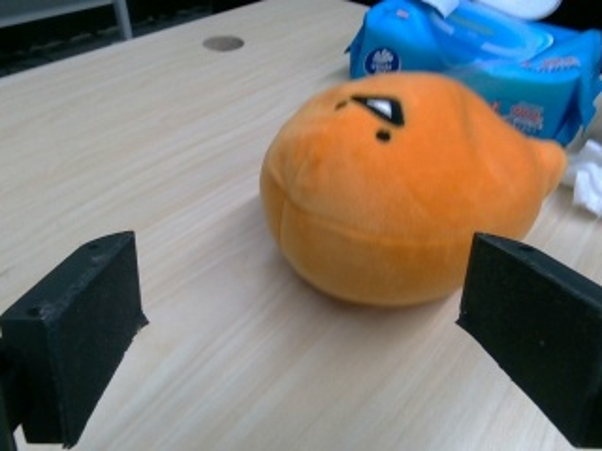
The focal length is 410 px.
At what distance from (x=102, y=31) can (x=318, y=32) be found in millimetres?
2120

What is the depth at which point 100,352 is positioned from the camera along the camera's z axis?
0.242 ft

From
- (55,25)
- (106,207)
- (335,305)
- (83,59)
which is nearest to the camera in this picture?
(335,305)

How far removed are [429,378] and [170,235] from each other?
0.168 metres

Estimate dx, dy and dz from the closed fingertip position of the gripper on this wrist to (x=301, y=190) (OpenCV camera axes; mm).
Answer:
(0, -22, 65)

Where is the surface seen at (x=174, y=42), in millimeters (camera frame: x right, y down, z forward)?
(-152, -220, 473)

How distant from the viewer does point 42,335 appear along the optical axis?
0.058m

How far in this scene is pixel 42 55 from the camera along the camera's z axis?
1908mm

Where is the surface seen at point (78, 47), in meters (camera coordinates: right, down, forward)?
(-1.145, -0.915, 1.982)

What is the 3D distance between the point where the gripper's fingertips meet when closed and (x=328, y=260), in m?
0.073

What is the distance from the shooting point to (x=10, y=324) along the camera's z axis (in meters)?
0.057

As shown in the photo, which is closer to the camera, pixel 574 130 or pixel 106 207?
pixel 106 207

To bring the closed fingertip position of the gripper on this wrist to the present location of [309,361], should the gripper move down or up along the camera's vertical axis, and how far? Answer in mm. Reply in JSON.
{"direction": "down", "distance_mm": 61}

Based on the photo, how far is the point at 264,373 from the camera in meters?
0.196

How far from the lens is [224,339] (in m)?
0.206

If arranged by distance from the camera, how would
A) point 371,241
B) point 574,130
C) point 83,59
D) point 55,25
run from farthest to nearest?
point 55,25 → point 83,59 → point 574,130 → point 371,241

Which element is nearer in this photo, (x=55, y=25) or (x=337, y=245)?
(x=337, y=245)

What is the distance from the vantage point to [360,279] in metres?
0.185

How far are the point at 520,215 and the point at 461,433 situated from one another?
10.1cm

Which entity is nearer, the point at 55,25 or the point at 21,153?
the point at 21,153

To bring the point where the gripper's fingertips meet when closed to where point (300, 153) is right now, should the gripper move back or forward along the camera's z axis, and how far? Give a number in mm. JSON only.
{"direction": "forward", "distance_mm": 68}

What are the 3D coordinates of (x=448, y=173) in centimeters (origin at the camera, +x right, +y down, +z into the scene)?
(6.1, -2.1, 17.5)

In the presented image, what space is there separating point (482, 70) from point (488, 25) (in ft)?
0.238

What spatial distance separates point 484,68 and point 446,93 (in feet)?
0.605

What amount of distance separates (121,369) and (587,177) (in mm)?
326

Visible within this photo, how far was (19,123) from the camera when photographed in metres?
0.331

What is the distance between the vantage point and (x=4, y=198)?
0.865ft
